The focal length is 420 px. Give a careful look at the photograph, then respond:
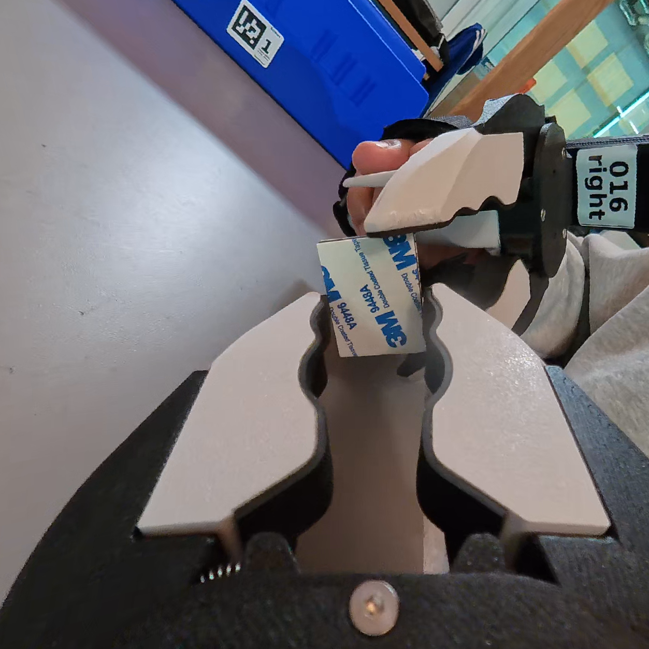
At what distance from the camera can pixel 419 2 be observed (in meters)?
1.39

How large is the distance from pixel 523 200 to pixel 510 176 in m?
0.03

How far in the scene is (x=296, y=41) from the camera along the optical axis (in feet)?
1.15

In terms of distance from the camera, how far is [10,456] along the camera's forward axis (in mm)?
122

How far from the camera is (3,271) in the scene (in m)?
0.15

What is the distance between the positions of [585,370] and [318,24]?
13.52 inches

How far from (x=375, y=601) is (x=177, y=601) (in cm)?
2.4

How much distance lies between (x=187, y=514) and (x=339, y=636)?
1.21 inches

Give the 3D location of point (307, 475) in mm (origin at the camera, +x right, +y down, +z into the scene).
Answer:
(-2, 25, 71)

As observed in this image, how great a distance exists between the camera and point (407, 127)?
0.607ft

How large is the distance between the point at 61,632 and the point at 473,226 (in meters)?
0.19

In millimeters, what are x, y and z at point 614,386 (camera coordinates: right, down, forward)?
(196, 41, 254)

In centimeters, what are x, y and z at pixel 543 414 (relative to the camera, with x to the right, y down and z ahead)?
(4.3, 1.7, 7.6)

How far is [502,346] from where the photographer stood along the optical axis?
0.09 m

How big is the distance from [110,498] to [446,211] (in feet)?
0.34

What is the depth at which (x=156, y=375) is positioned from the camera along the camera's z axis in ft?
0.53

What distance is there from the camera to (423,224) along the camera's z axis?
0.12m

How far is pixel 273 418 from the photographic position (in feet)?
0.27
